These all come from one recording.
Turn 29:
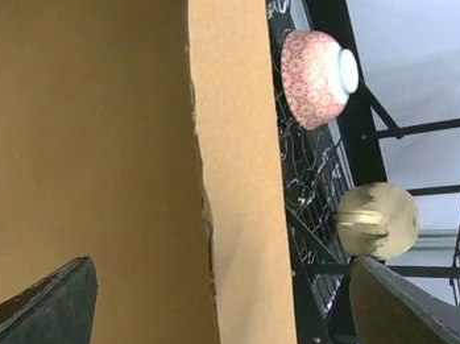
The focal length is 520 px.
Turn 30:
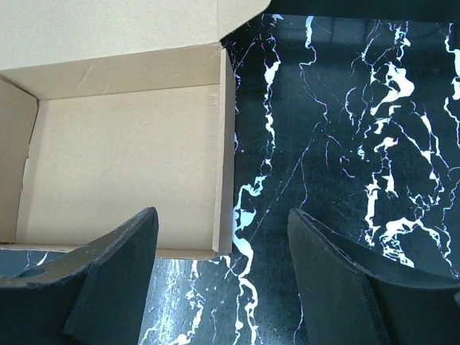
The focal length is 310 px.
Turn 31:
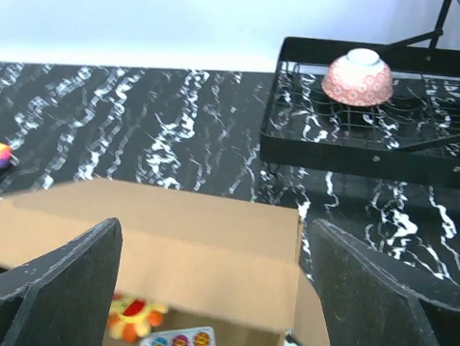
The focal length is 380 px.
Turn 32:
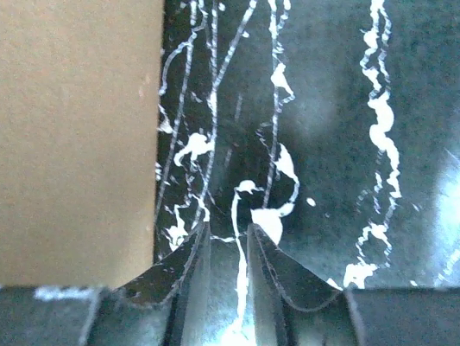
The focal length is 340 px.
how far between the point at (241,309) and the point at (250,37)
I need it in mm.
123
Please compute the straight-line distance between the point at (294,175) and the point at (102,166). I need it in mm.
76
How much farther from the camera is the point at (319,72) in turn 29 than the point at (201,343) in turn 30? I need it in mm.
291
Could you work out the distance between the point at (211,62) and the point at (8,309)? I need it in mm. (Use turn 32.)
130
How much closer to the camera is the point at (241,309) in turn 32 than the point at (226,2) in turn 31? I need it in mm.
526
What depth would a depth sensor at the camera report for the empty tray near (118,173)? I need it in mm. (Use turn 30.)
341
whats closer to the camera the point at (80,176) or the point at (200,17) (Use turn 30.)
point at (200,17)
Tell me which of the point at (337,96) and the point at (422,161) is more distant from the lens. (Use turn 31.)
point at (337,96)
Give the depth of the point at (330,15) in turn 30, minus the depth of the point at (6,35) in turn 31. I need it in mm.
-492
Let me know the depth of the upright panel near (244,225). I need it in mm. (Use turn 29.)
170
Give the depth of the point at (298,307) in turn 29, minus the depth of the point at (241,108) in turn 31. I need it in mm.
-151
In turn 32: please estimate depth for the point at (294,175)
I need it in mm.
140
